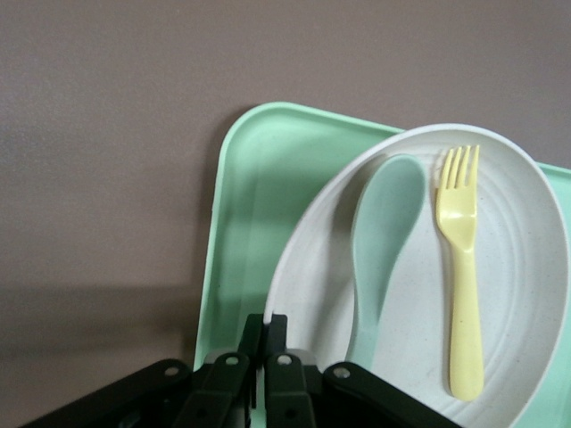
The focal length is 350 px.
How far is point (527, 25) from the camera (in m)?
0.240
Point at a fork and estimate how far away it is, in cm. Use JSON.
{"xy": [464, 267], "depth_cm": 19.4}
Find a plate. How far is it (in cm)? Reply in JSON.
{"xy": [522, 251], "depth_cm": 20.1}
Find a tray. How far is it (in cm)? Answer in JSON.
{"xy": [251, 205], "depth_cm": 18.7}
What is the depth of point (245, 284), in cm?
19.3
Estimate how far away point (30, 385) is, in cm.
16.6
